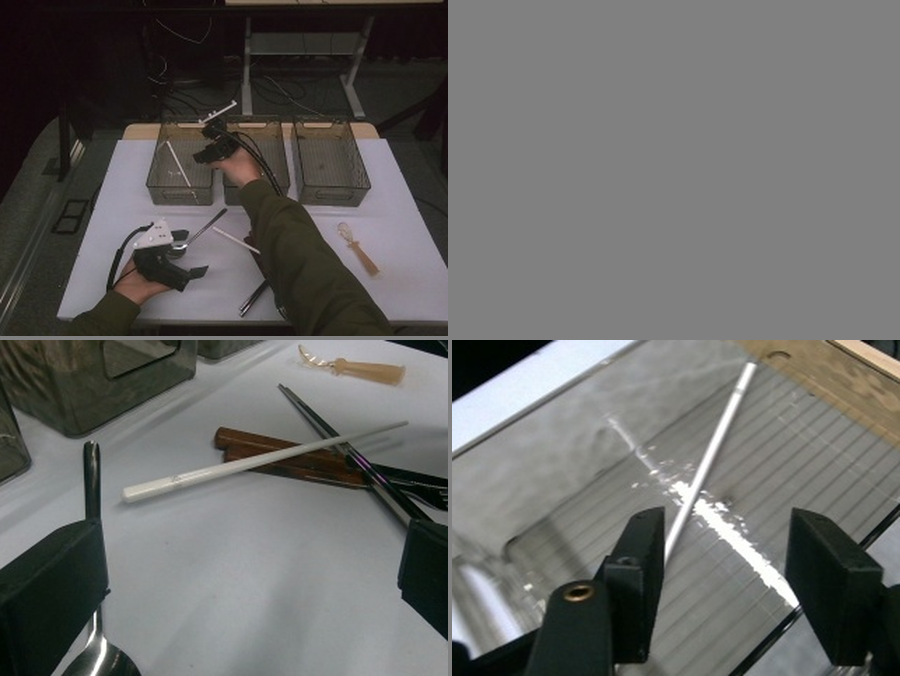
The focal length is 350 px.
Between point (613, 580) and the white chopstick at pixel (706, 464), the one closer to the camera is point (613, 580).
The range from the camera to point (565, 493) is 23.5 cm.
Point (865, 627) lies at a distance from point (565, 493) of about 20.3 cm.
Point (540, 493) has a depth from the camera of 22.2 cm.
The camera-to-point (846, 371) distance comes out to 23.6 cm.
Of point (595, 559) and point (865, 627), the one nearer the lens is point (865, 627).
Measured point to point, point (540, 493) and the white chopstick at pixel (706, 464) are 10.7 cm apart.
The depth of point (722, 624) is 18.8 cm.
